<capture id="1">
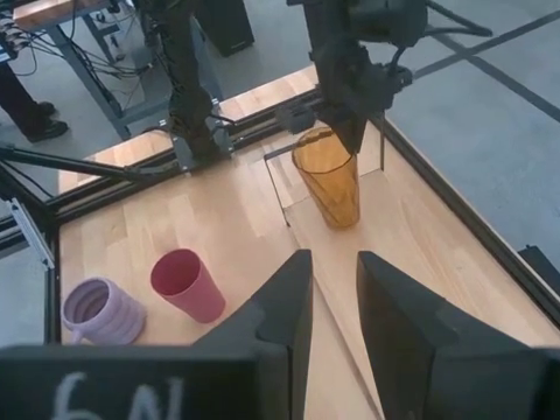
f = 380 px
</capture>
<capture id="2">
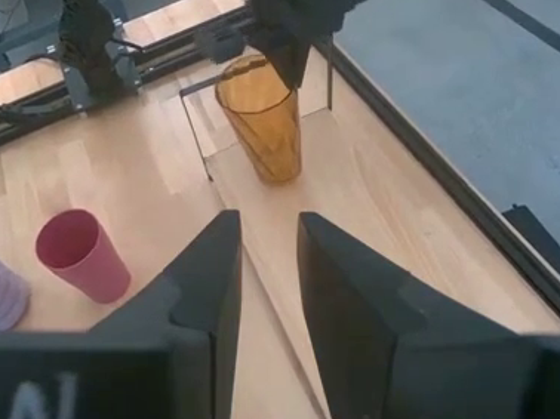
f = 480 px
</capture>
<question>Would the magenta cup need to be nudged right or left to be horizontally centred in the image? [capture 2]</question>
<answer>right</answer>
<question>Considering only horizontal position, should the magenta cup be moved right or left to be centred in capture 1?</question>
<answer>right</answer>
